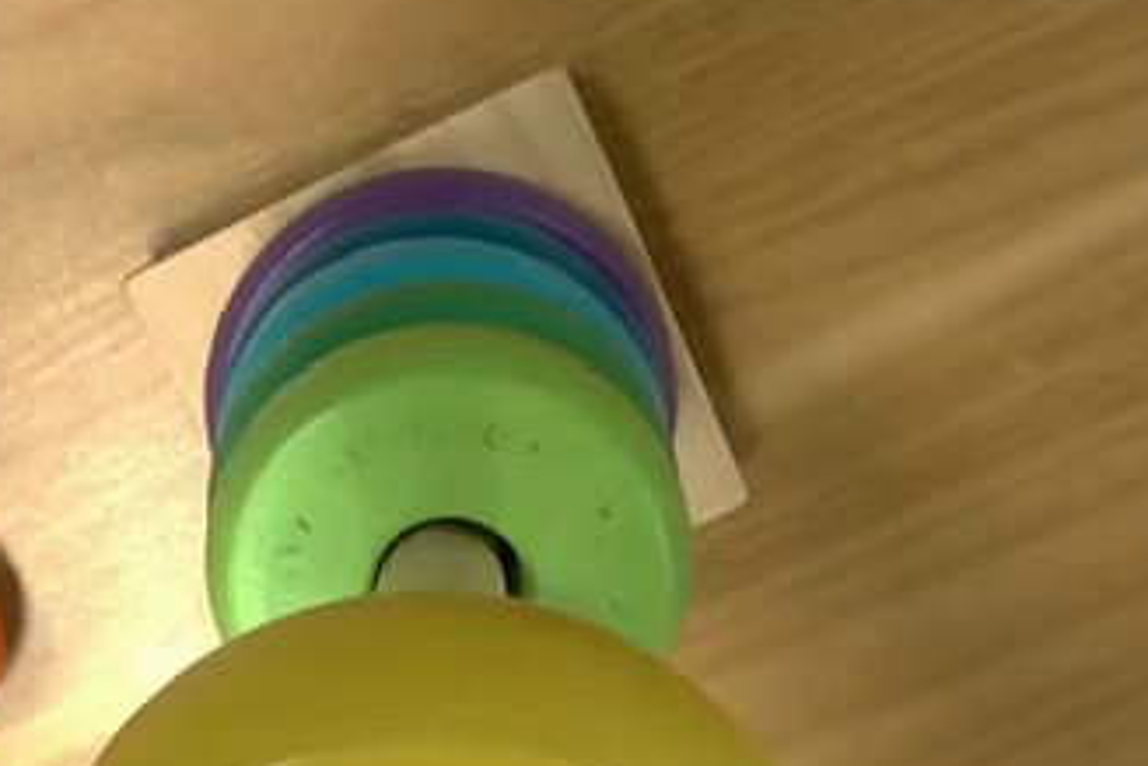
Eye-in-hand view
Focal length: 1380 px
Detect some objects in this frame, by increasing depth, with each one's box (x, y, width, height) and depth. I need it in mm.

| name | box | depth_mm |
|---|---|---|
| blue ring | [228, 234, 444, 203] | 180 |
| blue ring | [206, 206, 470, 207] | 199 |
| purple ring | [206, 168, 470, 259] | 209 |

